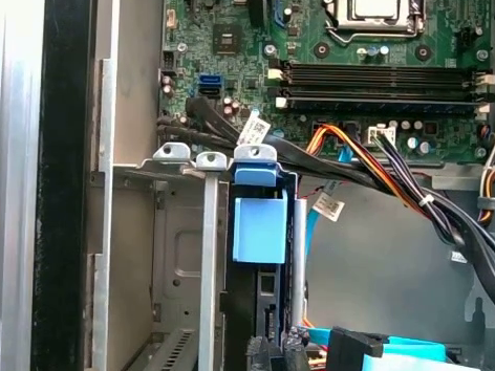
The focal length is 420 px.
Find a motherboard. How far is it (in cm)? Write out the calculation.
Position in the image: (357, 33)
Opposite edges: (163, 50), (490, 50)
Size in the image = 490 - 163 = 327 px
True size ≈ 24.4 cm
Depth = focal length × true size / size in the image = 420 × 24.4 / 327 = 31.3 cm
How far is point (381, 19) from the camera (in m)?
0.303
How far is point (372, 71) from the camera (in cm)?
30.0
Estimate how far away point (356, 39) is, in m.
0.307
